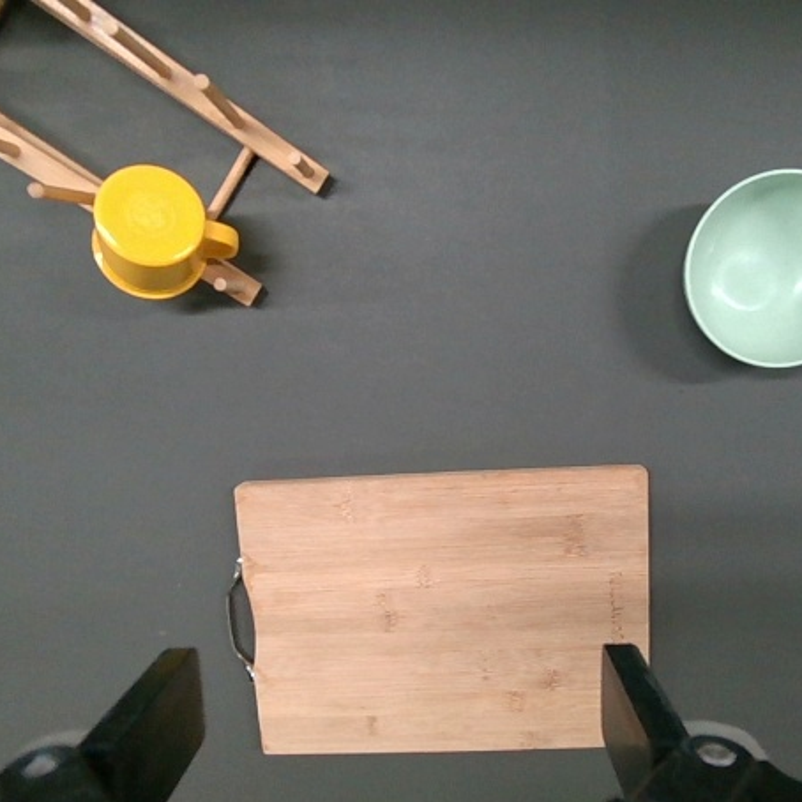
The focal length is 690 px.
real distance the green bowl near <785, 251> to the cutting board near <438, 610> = 38.5 centimetres
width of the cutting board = 32.3 centimetres
